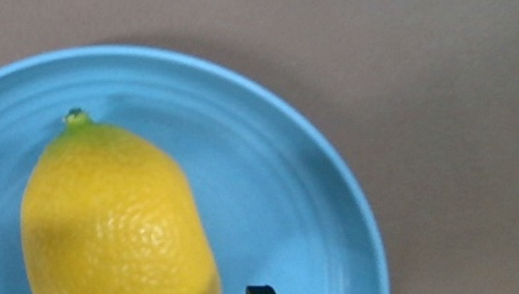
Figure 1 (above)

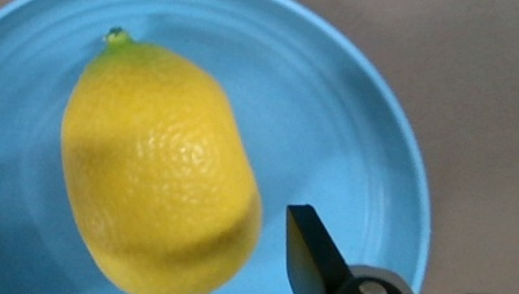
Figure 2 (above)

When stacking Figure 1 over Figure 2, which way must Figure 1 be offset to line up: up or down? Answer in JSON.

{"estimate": "up"}

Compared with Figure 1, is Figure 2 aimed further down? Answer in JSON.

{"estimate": "yes"}

